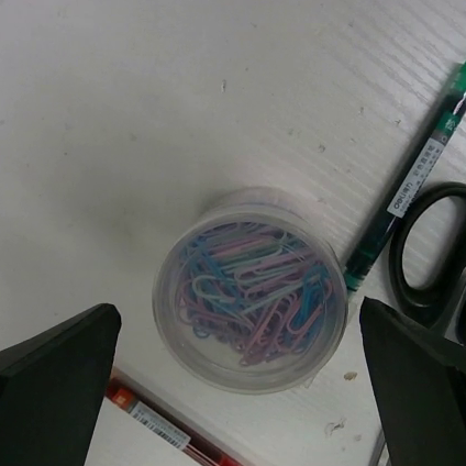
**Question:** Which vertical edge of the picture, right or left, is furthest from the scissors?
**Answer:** Left

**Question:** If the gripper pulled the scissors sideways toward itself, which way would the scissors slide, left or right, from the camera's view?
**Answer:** Left

